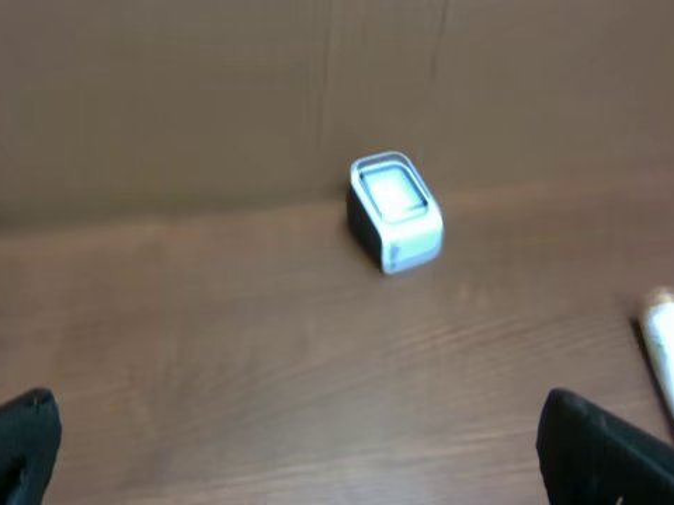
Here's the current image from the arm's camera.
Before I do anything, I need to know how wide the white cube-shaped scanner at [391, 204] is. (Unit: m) 0.108
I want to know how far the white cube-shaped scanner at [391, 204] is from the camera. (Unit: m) 0.561
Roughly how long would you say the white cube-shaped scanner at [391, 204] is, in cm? 15.5
